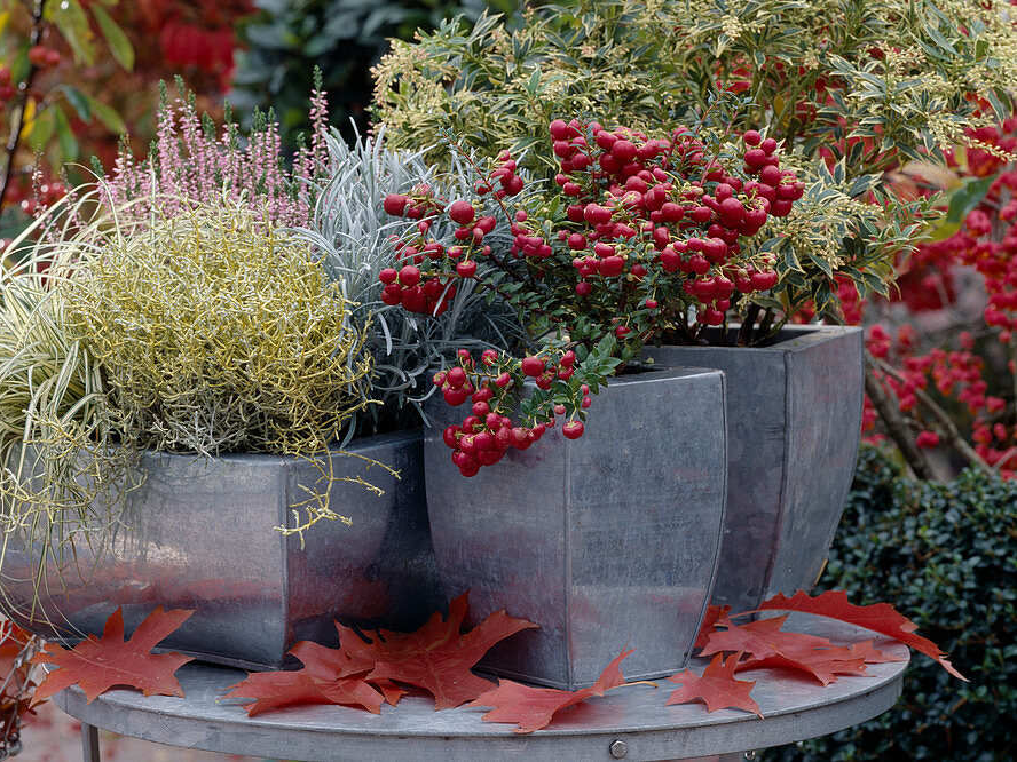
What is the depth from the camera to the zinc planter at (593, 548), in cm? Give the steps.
Edge pixels: (645, 371), (645, 679)
Actual span across the line of sight ~ 18.8 cm
Span in the image = 679 - 371 = 308 px
Focal length ~ 3080 px
Depth = focal length * actual span / span in the image = 3080 * 18.8 / 308 = 188.0 cm
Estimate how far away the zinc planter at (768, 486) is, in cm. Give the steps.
Edge pixels: (750, 347), (750, 609)
Actual span across the line of sight ~ 17.2 cm
Span in the image = 609 - 347 = 262 px
Depth = focal length * actual span / span in the image = 3080 * 17.2 / 262 = 202.2 cm
